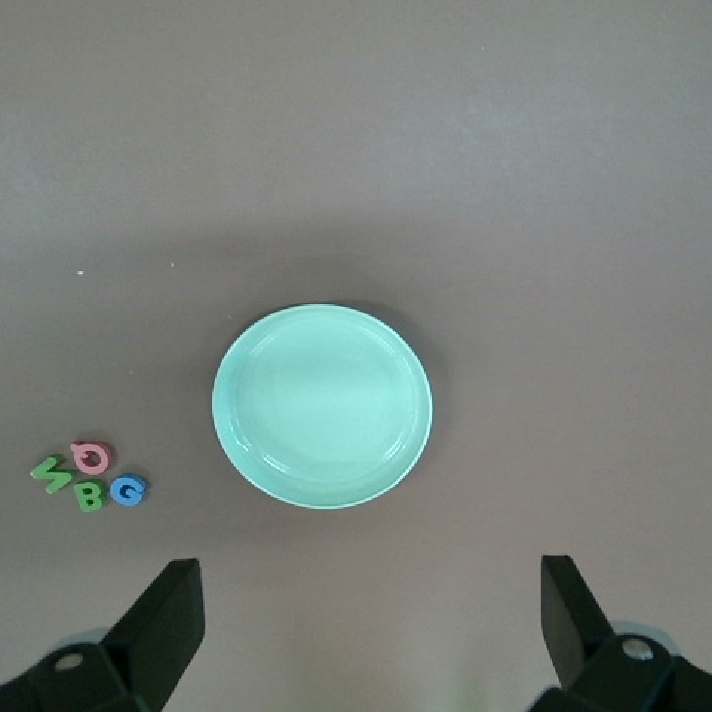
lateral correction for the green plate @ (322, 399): Left
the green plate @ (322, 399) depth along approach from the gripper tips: 38 centimeters
